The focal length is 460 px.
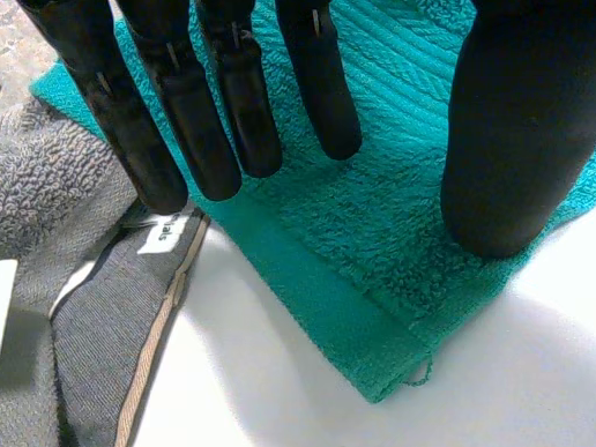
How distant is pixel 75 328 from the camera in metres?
0.15

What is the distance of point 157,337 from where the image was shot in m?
0.14

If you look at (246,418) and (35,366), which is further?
(35,366)

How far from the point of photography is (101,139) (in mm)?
186

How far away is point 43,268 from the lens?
0.17 meters

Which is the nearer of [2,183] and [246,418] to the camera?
[246,418]

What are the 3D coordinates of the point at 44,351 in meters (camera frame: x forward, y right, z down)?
(0.141, -0.079, 0.040)

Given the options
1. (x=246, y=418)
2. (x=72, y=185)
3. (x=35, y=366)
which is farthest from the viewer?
(x=72, y=185)

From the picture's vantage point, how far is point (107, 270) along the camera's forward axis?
176 mm

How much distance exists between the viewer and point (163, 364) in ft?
0.44

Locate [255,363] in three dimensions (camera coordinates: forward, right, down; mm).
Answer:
(121, -11, 37)

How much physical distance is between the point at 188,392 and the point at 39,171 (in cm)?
10.0

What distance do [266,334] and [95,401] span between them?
5.3 cm

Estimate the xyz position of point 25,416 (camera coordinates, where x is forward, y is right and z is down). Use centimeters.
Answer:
(12.0, -7.3, 5.2)

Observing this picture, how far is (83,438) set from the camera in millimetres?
121

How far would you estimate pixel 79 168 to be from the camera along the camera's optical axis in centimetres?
17.3

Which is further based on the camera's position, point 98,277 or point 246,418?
point 98,277

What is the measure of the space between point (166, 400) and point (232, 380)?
20 mm

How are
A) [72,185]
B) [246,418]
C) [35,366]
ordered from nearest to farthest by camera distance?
1. [246,418]
2. [35,366]
3. [72,185]

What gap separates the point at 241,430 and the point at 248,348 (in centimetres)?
2.3

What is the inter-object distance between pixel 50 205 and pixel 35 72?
1.254ft

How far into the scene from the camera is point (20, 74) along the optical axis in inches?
18.11

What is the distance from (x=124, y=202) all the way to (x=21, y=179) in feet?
0.13
